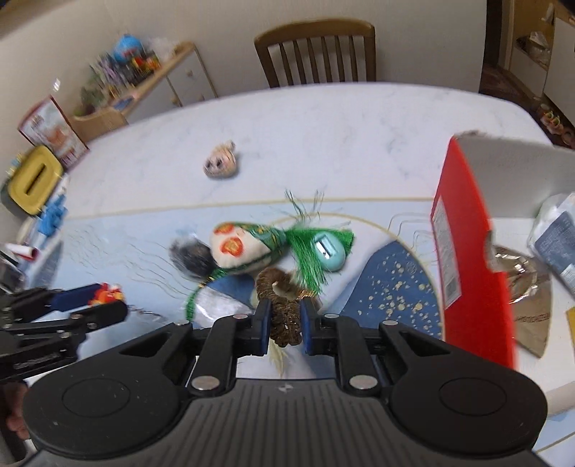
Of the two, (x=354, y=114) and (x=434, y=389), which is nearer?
(x=434, y=389)

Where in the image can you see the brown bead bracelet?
(282, 305)

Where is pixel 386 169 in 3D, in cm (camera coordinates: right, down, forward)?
(12.8, -8.8, 31.5)

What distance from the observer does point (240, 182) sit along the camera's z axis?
1.182 feet

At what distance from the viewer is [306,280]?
26.1 cm

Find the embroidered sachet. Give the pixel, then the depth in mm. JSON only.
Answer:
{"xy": [239, 248], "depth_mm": 248}

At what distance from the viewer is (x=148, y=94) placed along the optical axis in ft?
2.323

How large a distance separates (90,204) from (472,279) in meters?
0.616

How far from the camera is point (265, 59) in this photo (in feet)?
2.846

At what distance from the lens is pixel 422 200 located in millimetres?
279

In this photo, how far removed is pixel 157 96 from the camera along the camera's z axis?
751mm

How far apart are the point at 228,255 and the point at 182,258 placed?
5.8cm

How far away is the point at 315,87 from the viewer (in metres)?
0.468

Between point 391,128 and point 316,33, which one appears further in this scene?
point 316,33

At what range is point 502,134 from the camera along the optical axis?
0.308m

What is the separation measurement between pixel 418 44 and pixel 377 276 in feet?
3.697

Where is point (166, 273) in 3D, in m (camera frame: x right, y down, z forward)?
(-0.145, 0.041, 0.306)

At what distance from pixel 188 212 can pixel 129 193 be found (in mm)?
168

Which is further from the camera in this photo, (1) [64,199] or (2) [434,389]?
(1) [64,199]

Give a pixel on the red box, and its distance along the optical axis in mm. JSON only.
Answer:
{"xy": [471, 259], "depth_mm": 156}
